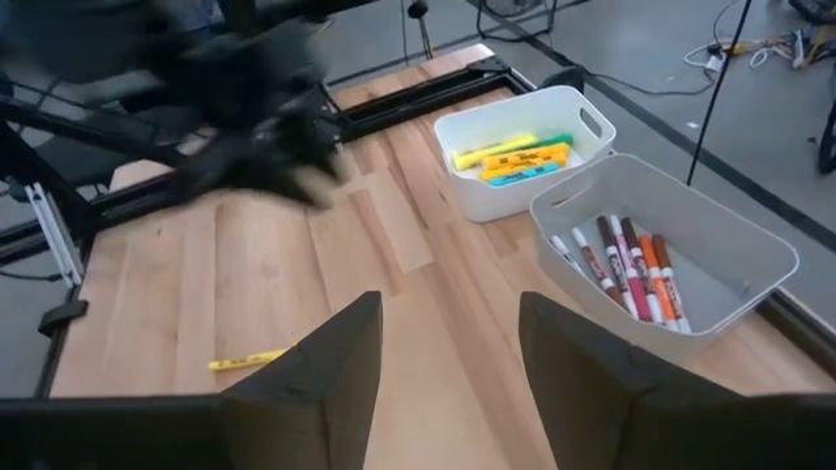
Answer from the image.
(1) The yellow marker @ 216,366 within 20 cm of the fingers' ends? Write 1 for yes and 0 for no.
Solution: 0
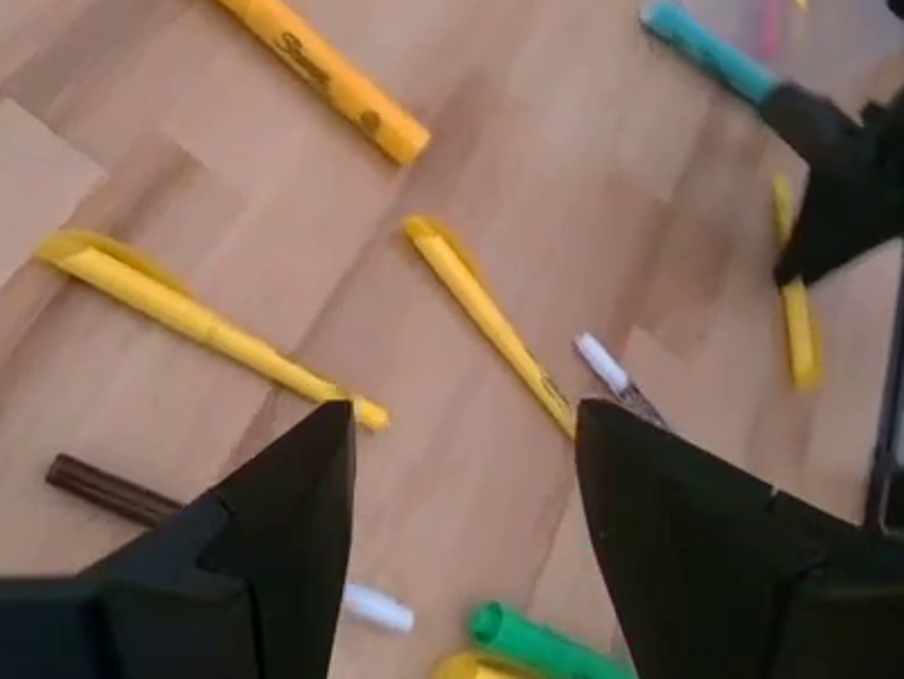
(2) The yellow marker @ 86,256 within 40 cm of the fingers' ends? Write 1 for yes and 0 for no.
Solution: 1
